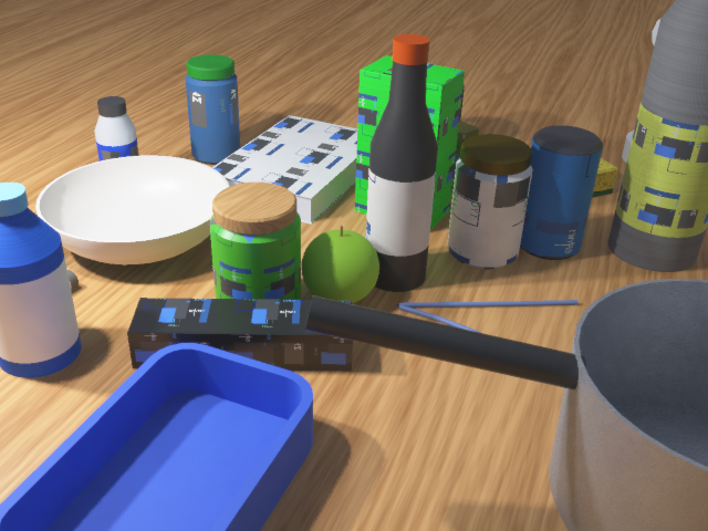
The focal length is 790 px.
Query: Out of the box at (238, 331) and the jar at (489, 200), which one is the farther away?
Result: Probably the jar.
Query: Which of these is closer to the viewer: the bottle at (403, 172) or the surface at (312, 308)?
Result: Going with the surface at (312, 308).
Query: Is the separation between the surface at (530, 218) and the camera under 0.6 m?
Result: no
Query: Give an estimate of the distance between the surface at (312, 308) and the surface at (187, 281). Give it in meters.
Result: Around 0.309 m.
Query: the depth at the surface at (391, 32), in meters?
Result: About 1.490 m.
Query: how far away is the surface at (75, 417) from the camera in this shot
Give it in meters.
Result: I'd estimate 0.589 m.
Query: Estimate how far from the lens the surface at (187, 281) is. Give it in meters.
Result: Somewhere near 0.750 m.
